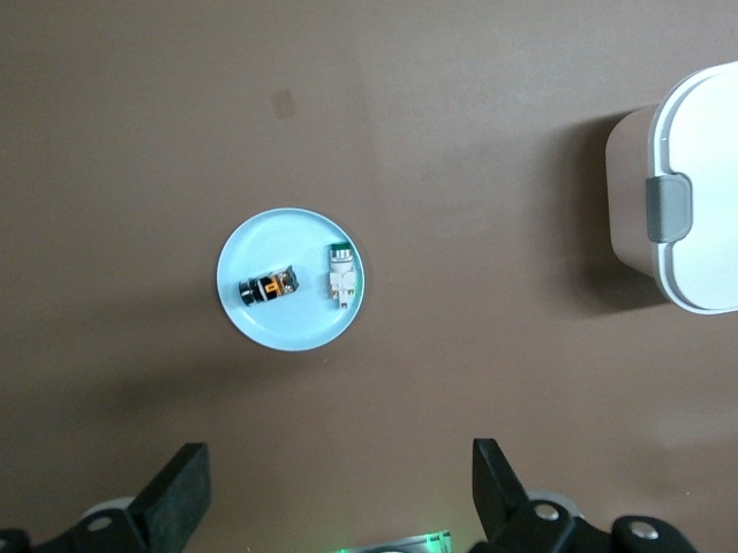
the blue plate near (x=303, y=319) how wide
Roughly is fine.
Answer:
7 inches
